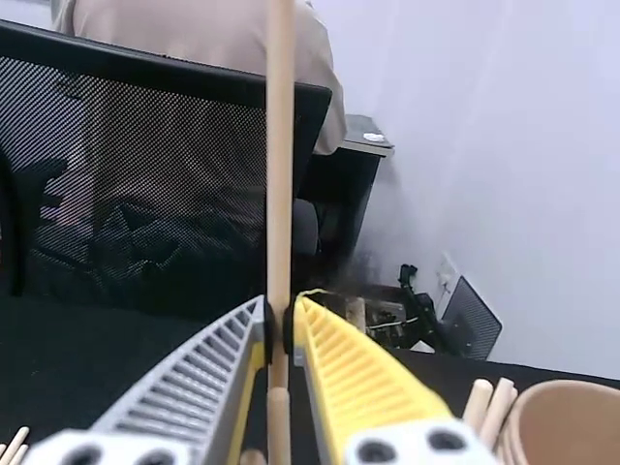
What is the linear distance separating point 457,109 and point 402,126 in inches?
6.53

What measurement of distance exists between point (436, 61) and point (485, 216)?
49.6 centimetres

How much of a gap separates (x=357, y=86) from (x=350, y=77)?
0.115 feet

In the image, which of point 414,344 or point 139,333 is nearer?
point 139,333

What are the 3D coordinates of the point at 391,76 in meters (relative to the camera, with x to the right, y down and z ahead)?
(0.277, -0.453, 1.327)

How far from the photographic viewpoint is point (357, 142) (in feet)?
3.913

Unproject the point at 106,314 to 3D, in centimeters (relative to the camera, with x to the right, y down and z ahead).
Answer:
(-16.8, 7.6, 38.5)

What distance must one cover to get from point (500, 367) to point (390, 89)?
42.03 inches

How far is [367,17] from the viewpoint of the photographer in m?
1.287

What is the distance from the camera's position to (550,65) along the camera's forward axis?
3.290ft

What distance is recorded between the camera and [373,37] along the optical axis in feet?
4.259

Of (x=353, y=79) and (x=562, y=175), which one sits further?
(x=353, y=79)

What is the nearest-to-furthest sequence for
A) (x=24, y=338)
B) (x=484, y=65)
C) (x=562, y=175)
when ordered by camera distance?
(x=24, y=338) → (x=562, y=175) → (x=484, y=65)

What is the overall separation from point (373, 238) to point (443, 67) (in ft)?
1.851

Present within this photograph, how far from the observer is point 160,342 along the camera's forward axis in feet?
1.208

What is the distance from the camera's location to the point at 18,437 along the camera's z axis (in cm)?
27.3

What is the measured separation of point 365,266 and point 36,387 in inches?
49.57

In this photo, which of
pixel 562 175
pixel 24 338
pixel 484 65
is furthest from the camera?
pixel 484 65

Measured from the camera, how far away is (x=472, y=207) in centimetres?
120.0

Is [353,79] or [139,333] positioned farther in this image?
[353,79]

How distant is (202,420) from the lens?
0.083 metres

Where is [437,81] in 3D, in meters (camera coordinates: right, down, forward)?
(0.414, -0.435, 1.328)

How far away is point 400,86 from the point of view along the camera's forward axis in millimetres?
1335
